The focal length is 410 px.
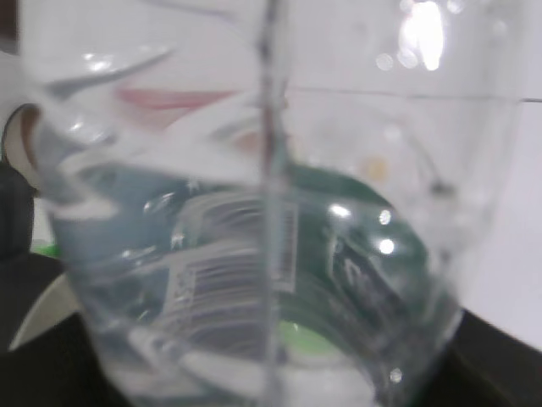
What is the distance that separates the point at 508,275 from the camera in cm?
33.3

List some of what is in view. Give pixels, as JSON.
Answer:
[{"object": "bottle", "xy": [255, 255]}]
